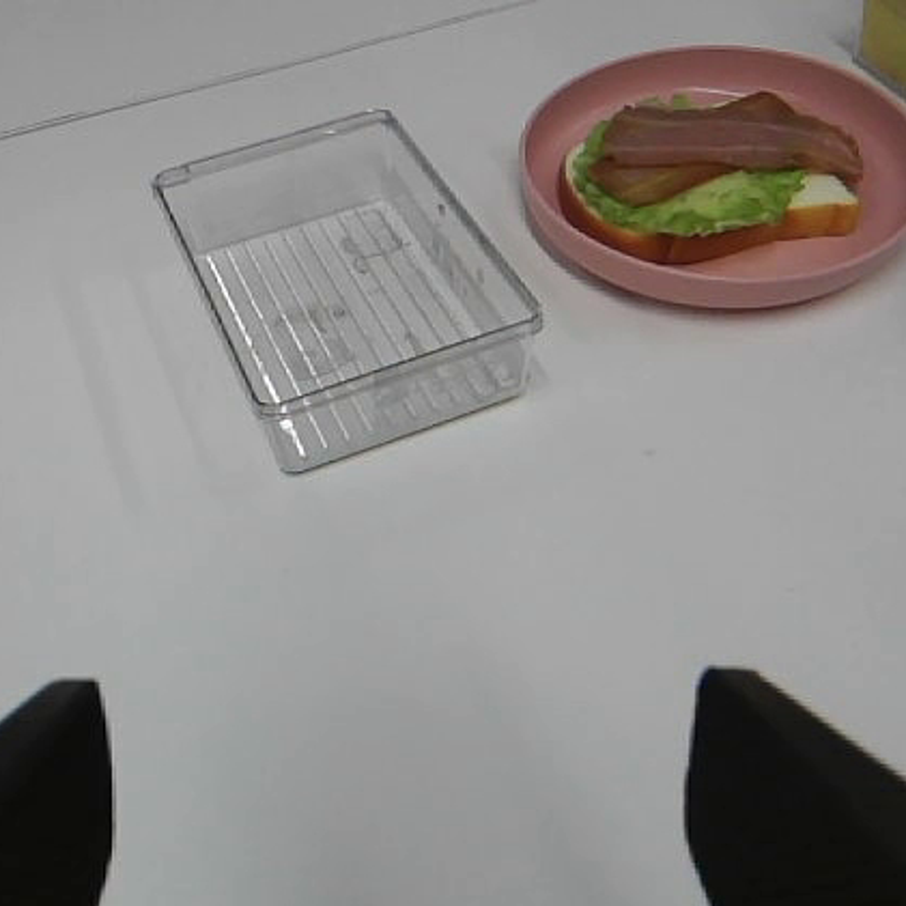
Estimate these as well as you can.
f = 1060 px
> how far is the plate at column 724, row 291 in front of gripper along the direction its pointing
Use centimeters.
39.7 centimeters
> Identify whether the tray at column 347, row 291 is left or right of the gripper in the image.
left
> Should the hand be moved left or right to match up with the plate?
right
